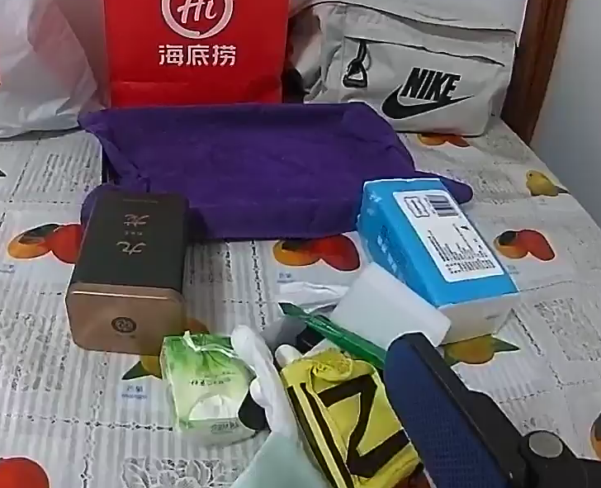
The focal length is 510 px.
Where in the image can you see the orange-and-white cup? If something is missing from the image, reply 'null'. null
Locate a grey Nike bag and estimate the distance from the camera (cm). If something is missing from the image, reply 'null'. (410, 68), 64.5 centimetres
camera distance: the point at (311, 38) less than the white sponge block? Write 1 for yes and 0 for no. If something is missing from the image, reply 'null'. 0
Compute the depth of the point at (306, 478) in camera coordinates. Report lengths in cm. The point at (306, 478) sits 27.8 centimetres from the camera.
